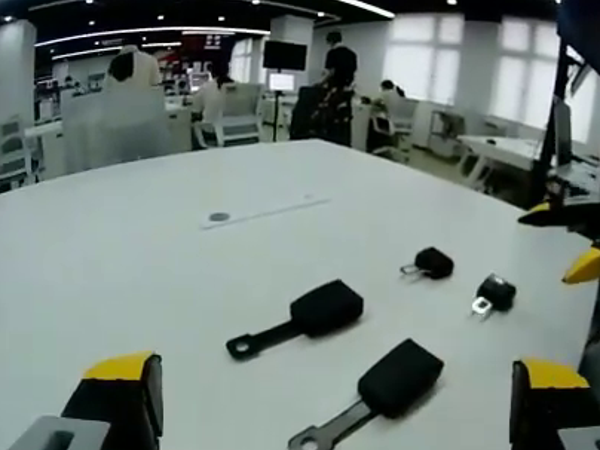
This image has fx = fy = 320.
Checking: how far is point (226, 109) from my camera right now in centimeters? 260.0
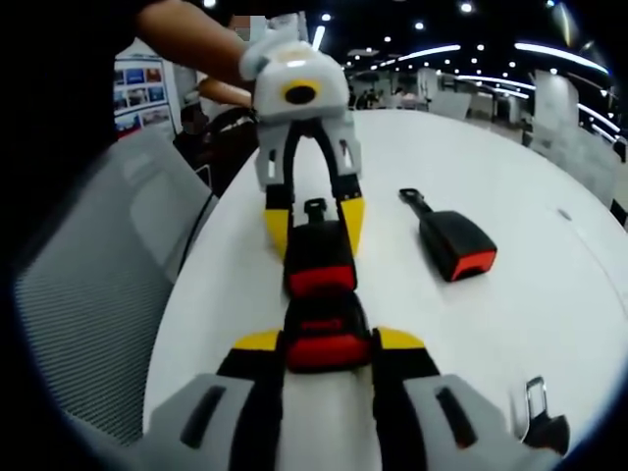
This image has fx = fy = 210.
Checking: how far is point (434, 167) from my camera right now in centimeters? 32.6
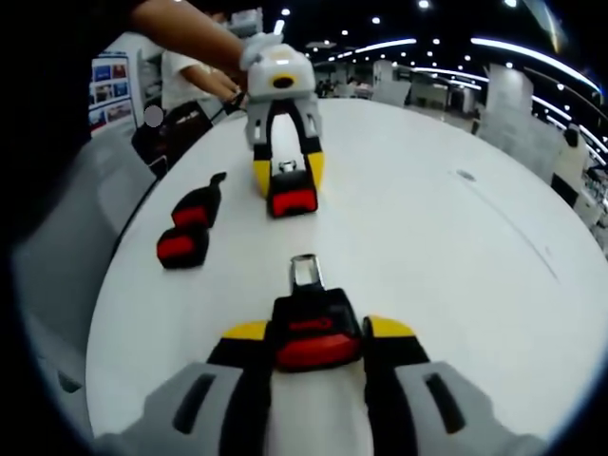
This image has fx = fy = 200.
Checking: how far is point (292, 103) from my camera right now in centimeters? 21.2
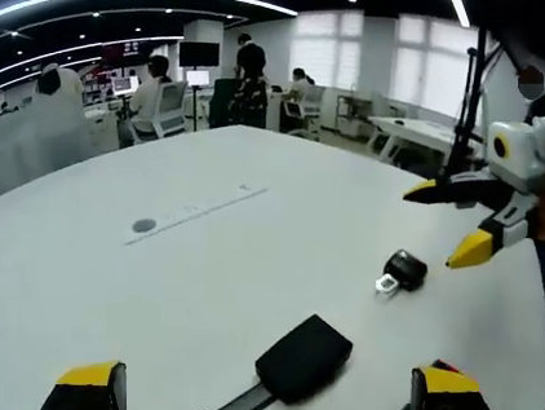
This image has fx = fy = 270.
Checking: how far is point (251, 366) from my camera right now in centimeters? 21.2
